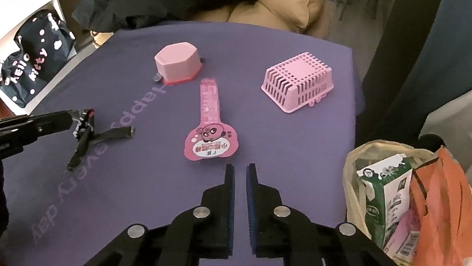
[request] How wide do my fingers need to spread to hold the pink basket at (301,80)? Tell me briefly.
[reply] roughly 6.0 centimetres
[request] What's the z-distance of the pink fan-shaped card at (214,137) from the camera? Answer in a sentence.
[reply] That's 19.8 centimetres.
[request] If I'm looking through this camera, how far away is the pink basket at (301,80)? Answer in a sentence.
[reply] The camera is 22.6 centimetres from the pink basket at (301,80).
